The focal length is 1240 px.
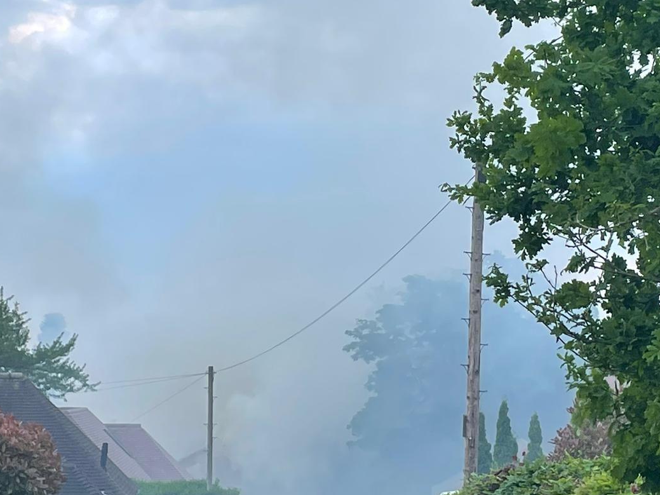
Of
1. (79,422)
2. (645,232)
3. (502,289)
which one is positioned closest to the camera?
(645,232)

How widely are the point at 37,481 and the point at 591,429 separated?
10.3 m

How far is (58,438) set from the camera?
4392cm

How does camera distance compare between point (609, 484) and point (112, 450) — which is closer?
point (609, 484)

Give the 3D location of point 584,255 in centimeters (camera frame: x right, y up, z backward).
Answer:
(143, -4, -701)

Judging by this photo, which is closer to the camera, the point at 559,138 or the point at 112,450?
the point at 559,138

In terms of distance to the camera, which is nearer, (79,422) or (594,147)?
(594,147)

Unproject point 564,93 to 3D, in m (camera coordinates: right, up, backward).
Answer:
(1.27, 0.84, -6.79)

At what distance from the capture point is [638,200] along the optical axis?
261 inches

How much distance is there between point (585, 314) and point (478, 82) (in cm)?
180

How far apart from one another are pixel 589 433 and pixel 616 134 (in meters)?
16.6

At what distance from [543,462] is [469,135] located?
6.06 m

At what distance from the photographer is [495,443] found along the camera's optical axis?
52264 millimetres

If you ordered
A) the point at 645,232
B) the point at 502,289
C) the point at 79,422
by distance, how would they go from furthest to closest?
the point at 79,422 > the point at 502,289 > the point at 645,232

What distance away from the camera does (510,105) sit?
7642mm

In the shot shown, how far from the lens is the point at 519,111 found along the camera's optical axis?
763cm

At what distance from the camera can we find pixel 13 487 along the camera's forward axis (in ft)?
73.1

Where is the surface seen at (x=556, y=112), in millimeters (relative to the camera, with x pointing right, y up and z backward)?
(1234, 733, -6821)

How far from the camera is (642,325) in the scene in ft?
21.7

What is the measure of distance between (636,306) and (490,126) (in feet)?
5.24

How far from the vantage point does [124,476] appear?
167ft

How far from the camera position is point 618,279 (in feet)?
22.0

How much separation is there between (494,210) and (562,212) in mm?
633
